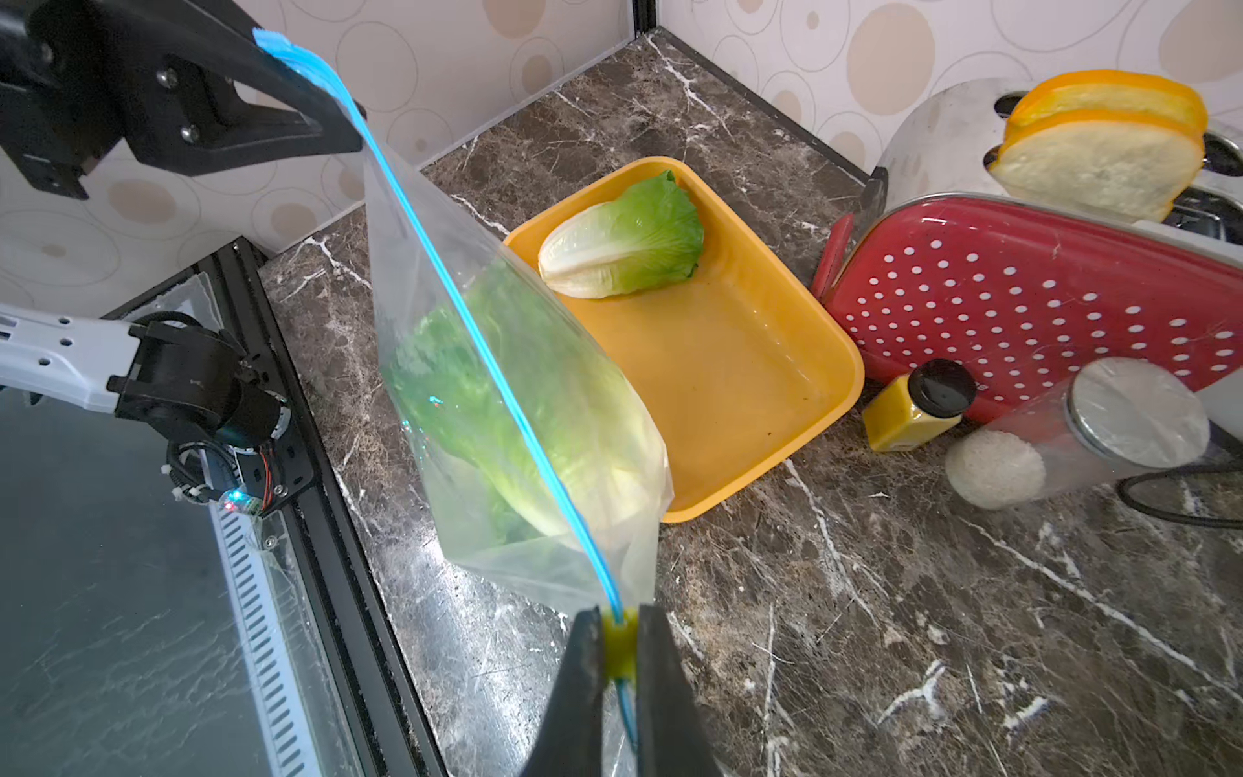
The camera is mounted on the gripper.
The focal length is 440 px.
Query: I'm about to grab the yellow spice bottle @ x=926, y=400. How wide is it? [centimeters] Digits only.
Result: 5.5
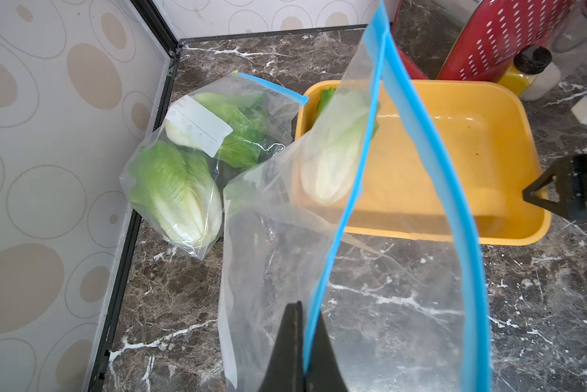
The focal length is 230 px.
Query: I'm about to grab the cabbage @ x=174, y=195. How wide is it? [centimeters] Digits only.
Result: 12.6
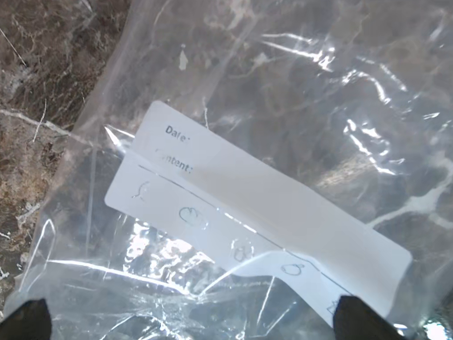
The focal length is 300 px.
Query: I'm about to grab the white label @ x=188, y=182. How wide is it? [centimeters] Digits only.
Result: 5.0
